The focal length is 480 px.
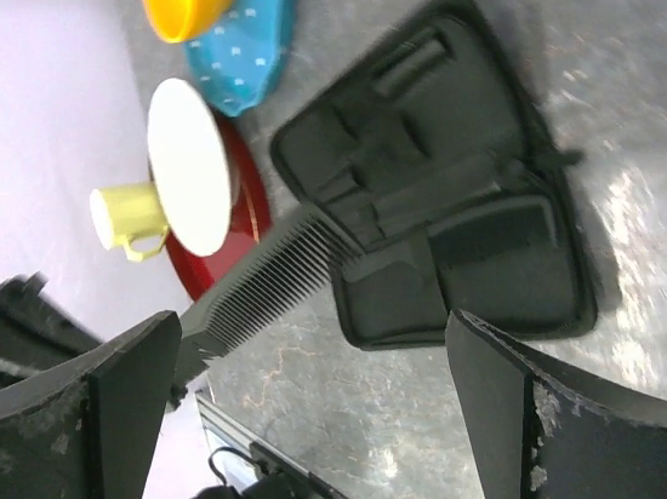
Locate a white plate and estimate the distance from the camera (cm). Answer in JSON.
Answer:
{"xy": [192, 164], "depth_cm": 57.9}

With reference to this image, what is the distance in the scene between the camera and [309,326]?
0.522 m

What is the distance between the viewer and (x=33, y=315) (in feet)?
0.867

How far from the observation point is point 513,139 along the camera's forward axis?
10.92 inches

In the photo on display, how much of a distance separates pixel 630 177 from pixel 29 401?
0.273 meters

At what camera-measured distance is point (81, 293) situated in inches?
29.98

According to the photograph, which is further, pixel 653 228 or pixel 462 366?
pixel 653 228

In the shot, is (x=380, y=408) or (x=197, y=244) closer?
(x=380, y=408)

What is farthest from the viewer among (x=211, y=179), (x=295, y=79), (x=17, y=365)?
(x=211, y=179)

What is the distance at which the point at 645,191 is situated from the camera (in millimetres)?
244

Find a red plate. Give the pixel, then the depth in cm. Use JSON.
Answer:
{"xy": [251, 200], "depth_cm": 50.1}

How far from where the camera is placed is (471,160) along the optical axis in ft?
0.985

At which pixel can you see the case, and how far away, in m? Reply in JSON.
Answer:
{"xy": [455, 183], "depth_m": 0.315}

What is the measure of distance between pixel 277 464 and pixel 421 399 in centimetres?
34.6

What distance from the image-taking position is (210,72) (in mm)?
517

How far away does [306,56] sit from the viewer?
41.3cm

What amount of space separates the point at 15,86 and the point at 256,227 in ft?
1.602

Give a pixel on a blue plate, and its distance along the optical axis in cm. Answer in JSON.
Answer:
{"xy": [254, 36], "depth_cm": 44.7}

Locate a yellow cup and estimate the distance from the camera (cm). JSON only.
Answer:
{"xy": [129, 217], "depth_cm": 62.4}

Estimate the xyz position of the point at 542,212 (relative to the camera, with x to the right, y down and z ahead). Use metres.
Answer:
(0.118, -0.021, 0.272)

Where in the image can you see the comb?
[273,281]

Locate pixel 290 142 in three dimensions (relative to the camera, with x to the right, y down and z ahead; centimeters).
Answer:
(-3.7, -9.1, 40.2)

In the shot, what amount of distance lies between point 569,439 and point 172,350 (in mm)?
108
